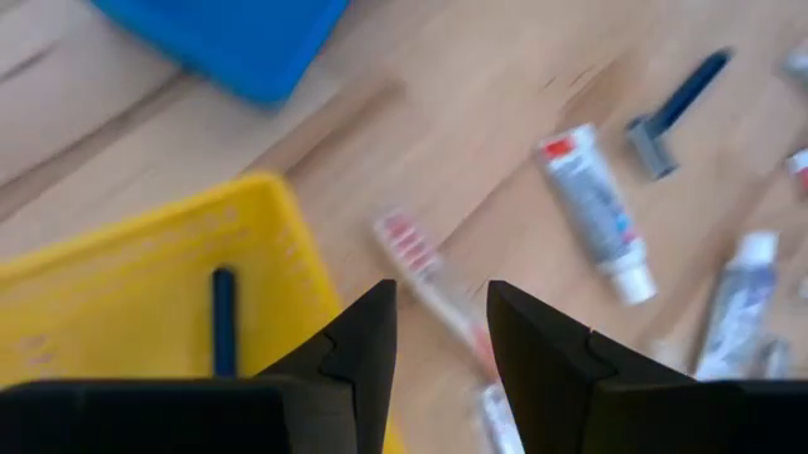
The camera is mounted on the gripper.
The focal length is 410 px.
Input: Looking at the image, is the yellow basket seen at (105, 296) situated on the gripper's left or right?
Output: left
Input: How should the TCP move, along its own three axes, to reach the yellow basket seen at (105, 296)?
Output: left 13.0 cm, down 2.4 cm, forward 4.5 cm
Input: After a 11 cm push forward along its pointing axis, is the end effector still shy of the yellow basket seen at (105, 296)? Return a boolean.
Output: false
